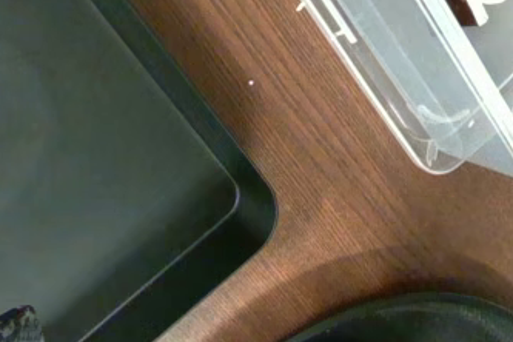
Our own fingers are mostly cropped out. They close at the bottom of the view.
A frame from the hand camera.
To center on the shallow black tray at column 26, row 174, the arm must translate left.
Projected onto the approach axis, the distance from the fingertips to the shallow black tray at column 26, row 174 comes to 15 centimetres.
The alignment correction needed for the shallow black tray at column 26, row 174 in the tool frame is 13 centimetres to the left and 5 centimetres down.
